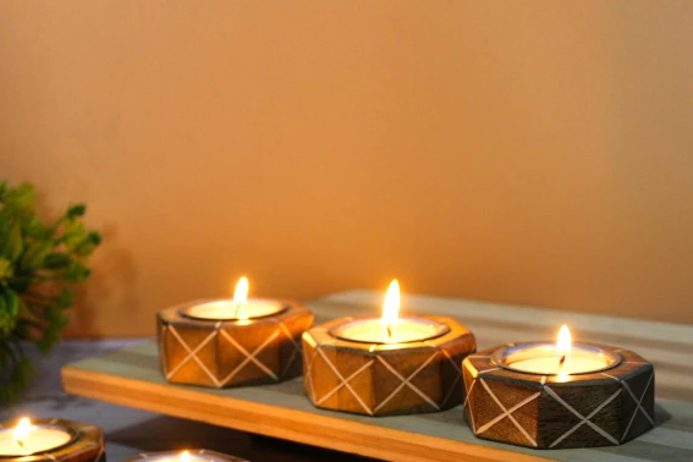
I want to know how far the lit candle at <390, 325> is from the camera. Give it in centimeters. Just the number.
59.2
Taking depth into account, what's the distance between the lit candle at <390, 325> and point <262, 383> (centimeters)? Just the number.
5.8
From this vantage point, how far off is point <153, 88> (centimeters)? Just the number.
79.5
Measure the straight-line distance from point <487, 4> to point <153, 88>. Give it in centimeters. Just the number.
17.0
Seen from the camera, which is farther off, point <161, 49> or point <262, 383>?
point <161, 49>
